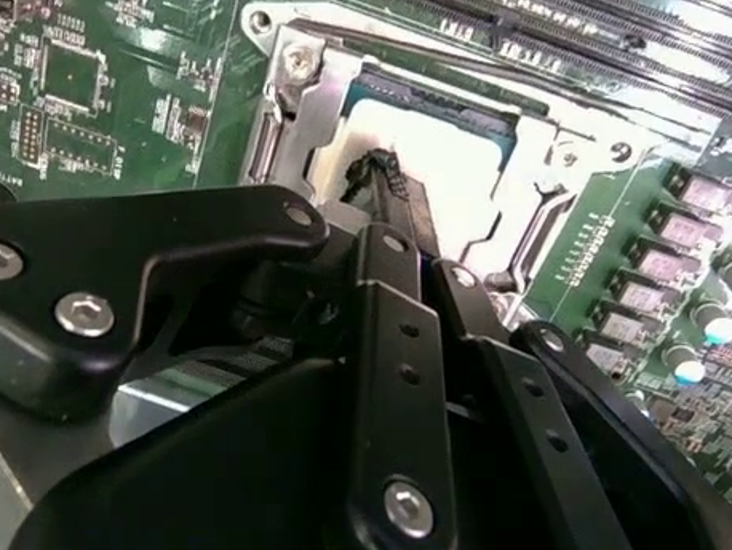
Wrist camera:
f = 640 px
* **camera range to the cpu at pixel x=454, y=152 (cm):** 16
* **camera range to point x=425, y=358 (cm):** 9
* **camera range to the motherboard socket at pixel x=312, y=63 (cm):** 15
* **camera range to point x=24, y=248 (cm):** 8
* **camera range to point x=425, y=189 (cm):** 16
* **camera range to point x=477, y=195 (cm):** 16
